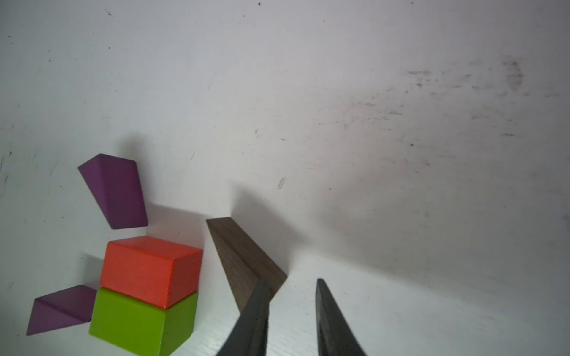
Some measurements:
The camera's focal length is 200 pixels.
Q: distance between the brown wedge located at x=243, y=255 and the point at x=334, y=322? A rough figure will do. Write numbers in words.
three inches
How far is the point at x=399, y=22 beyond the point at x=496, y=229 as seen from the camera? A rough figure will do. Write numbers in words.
one inch
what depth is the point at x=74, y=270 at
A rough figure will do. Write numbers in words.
seven inches
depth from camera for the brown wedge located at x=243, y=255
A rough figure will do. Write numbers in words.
five inches
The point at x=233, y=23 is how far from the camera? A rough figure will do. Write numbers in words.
seven inches
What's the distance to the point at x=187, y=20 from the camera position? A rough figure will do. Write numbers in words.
seven inches
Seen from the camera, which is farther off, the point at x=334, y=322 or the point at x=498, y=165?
the point at x=498, y=165
